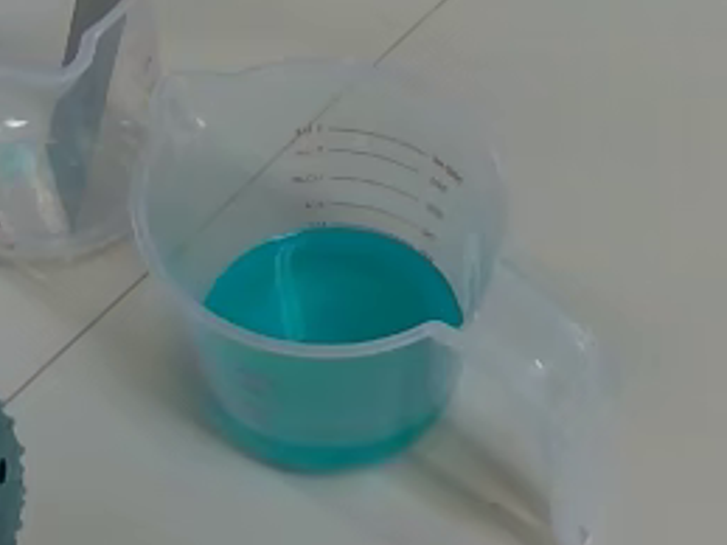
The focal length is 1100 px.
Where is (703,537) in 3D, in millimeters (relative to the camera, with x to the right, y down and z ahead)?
(108, 85, 335)

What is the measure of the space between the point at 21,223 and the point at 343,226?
103 millimetres

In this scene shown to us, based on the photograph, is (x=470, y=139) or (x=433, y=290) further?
(x=433, y=290)

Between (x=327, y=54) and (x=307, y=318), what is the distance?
14.3cm

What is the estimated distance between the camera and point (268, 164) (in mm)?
337

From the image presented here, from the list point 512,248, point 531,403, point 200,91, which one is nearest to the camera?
point 531,403

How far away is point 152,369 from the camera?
1.226ft

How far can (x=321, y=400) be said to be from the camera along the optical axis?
29.3 centimetres

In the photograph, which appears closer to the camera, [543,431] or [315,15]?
[543,431]

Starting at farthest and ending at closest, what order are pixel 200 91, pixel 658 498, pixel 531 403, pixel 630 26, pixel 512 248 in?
pixel 630 26, pixel 512 248, pixel 658 498, pixel 200 91, pixel 531 403

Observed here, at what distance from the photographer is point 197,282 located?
1.125 ft

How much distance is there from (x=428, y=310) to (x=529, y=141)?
113mm

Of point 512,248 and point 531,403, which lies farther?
point 512,248

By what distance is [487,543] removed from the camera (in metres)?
0.335

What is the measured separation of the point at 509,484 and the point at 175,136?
0.144 m

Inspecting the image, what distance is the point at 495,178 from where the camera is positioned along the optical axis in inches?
12.19

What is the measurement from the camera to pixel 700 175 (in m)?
0.427

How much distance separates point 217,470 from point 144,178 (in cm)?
9.9

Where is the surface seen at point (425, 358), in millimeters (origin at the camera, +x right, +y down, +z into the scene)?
(16, 22, 281)

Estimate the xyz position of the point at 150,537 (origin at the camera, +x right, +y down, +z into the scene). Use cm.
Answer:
(-6.3, 8.0, 33.9)

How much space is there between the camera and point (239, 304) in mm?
355

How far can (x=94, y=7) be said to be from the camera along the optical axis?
1.156ft

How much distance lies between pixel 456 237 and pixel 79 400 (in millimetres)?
132
